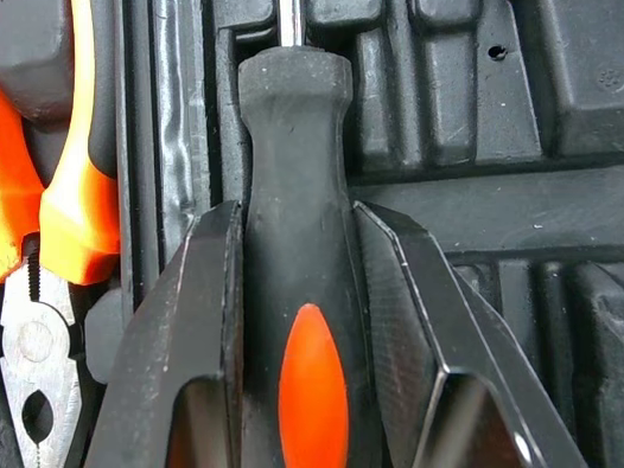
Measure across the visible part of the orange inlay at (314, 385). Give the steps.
True size ~ 1.1 cm
Edges: (279, 385), (345, 385)
Size in pixels = 345 - 279 = 66 px
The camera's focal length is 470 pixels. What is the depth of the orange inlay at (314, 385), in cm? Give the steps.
Distance from the camera = focal length * true size / size in pixels = 470 * 1.1 / 66 = 7.8 cm
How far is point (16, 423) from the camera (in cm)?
11.1
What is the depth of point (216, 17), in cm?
10.6
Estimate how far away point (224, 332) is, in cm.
6.2
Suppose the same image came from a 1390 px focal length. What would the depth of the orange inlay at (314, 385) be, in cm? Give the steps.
Distance from the camera = focal length * true size / size in pixels = 1390 * 1.1 / 66 = 23.2 cm
